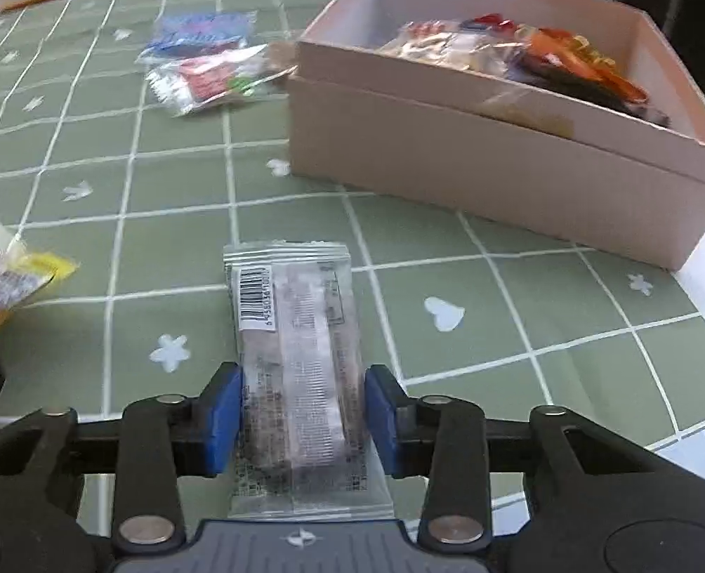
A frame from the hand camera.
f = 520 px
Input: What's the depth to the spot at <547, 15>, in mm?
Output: ~322 millimeters
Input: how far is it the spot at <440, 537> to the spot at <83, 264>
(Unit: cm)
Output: ~19 centimeters
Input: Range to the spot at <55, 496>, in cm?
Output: ~6 centimeters
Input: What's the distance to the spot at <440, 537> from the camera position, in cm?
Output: ~6 centimeters
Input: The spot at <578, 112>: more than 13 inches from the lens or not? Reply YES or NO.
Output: NO
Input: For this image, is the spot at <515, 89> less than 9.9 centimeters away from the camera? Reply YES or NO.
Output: NO
